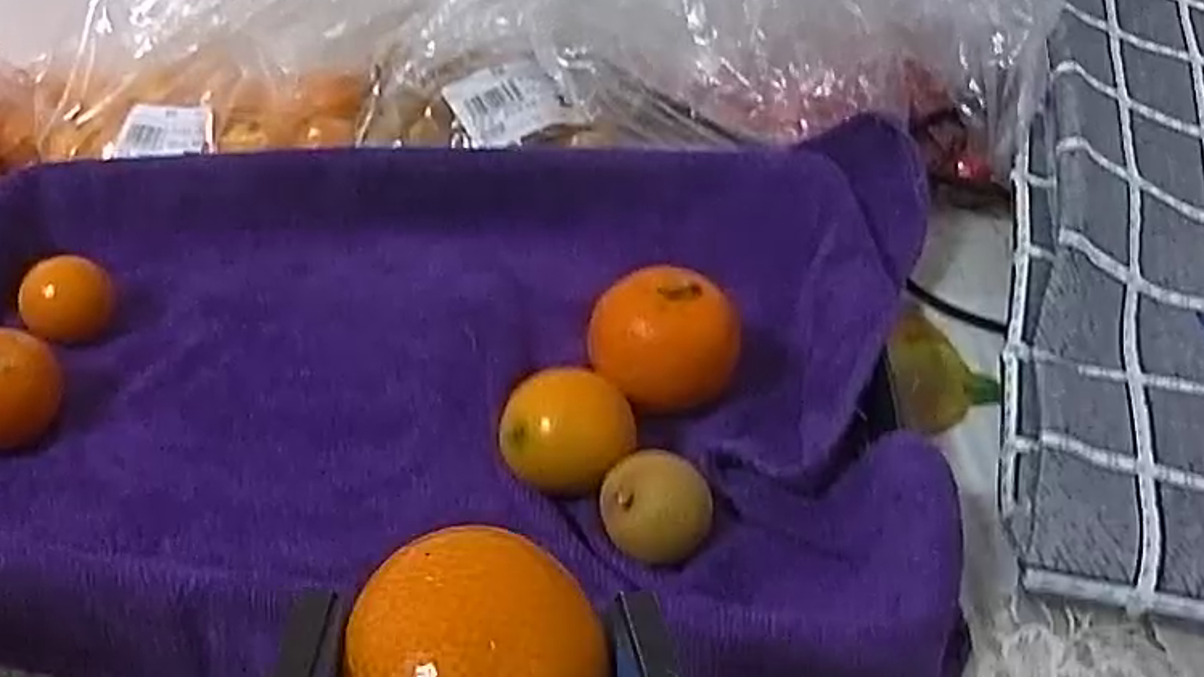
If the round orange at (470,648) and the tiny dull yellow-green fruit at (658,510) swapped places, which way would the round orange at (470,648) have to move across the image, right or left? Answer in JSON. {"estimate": "right"}
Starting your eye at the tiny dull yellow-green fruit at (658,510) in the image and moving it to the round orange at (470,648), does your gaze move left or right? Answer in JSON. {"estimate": "left"}
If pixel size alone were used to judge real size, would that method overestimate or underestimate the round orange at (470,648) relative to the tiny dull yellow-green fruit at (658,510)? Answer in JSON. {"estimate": "overestimate"}
